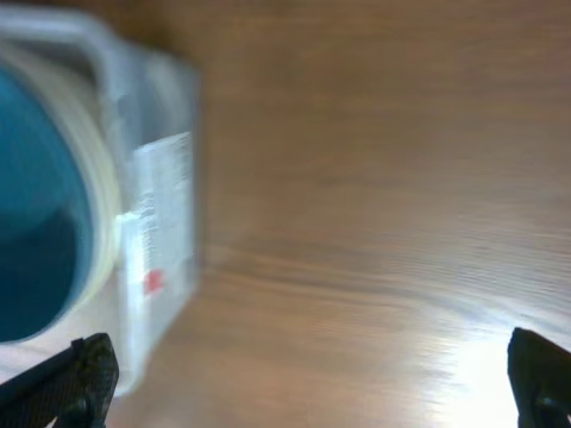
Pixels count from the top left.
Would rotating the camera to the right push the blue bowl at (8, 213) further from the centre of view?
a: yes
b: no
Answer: a
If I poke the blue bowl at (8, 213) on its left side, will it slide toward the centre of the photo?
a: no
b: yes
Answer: b
